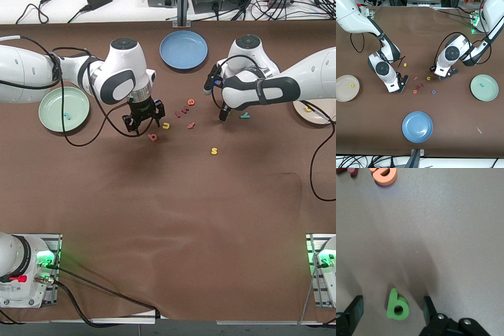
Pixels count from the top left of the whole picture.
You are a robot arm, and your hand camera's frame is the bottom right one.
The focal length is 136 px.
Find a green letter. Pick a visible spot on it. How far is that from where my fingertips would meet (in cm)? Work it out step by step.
Where the fingertips would meet: pixel (394, 301), depth ≈ 16.4 cm
Green letter: pixel (397, 304), depth ≈ 14.7 cm
Ahead = object depth − fingertip depth = 14.7 − 16.4 = -1.7 cm
Right of the fingertips ≈ 0.4 cm
Down from the fingertips ≈ -0.3 cm
Total distance = √(ahead² + right² + down²) = √((-1.7)² + 0.4² + (-0.3)²) = 1.8 cm
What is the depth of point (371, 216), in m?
0.14
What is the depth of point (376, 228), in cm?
14.6
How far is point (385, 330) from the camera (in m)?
0.16
